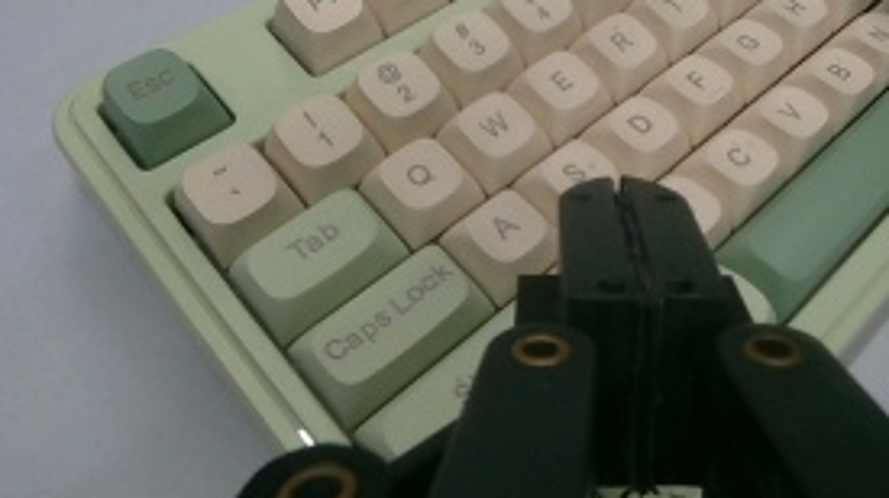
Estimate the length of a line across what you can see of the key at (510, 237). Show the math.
True size ≈ 1.7 cm
Opposite edges: (472, 273), (539, 211)
Apparent size = √((539 - 472)² + (273 - 211)²) = 91 px
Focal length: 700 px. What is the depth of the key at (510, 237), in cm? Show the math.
Distance = focal length × true size / apparent size = 700 × 1.7 / 91 = 13.1 cm
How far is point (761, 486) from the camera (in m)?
0.062
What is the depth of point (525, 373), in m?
0.068
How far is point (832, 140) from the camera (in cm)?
15.6
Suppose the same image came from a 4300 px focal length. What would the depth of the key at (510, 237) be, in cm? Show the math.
Distance = focal length × true size / apparent size = 4300 × 1.7 / 91 = 80.3 cm
